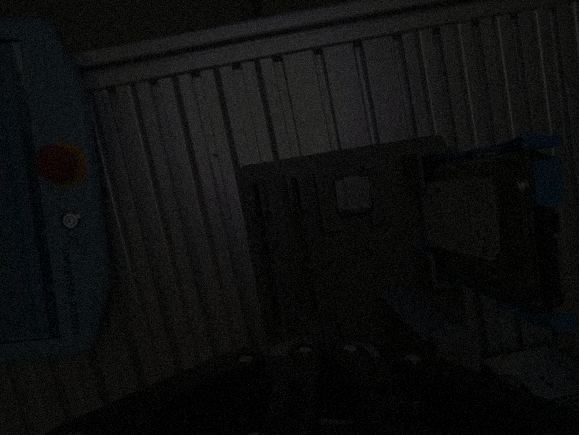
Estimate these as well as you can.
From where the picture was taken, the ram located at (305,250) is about 0.357 m away.
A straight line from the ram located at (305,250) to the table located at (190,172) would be 0.135 m long.
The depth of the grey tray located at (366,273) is 0.362 m.
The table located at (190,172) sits 0.355 m from the camera.
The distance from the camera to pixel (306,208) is 0.332 m.
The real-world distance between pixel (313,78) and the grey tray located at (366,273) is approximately 0.197 m.
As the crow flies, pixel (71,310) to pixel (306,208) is 0.230 m.
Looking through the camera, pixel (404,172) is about 0.355 m away.
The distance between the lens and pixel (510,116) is 0.366 m.
